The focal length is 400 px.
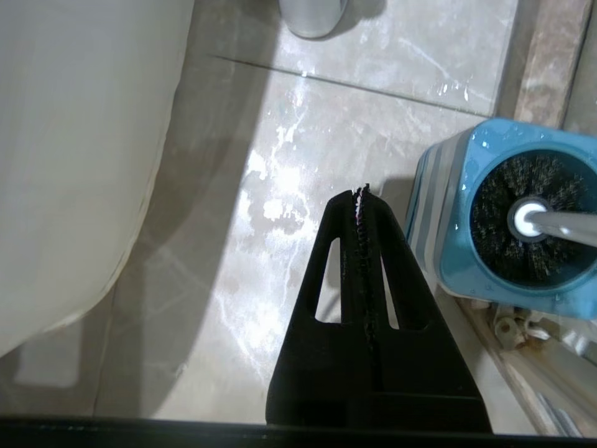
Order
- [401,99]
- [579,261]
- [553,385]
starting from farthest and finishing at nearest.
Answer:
[401,99] > [553,385] > [579,261]

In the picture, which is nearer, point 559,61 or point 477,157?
point 477,157

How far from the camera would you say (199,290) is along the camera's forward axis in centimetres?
39.9

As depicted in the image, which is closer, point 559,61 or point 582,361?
point 582,361

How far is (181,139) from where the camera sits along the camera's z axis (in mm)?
382

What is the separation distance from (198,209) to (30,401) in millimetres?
284

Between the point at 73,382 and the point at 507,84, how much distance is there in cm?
51.3

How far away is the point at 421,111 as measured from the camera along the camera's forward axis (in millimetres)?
360

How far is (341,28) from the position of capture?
35.8 cm

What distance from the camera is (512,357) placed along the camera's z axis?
0.324 meters

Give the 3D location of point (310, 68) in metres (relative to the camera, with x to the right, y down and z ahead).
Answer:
(0.010, -0.143, 0.364)

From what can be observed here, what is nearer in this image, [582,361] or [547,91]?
[582,361]

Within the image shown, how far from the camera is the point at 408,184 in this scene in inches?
14.46

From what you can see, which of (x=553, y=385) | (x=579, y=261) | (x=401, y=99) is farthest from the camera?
(x=401, y=99)

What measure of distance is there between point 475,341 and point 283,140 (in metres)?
0.267

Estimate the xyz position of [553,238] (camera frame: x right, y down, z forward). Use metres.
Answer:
(0.134, 0.008, 0.203)

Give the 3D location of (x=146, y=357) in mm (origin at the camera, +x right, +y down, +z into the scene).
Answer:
(-157, 137, 414)

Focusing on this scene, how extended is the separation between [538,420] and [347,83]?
1.150 ft

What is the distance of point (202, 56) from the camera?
0.371 m

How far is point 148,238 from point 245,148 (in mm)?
131

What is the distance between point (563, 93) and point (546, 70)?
22mm

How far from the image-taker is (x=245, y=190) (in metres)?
0.383

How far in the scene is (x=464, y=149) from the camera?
20.3 cm
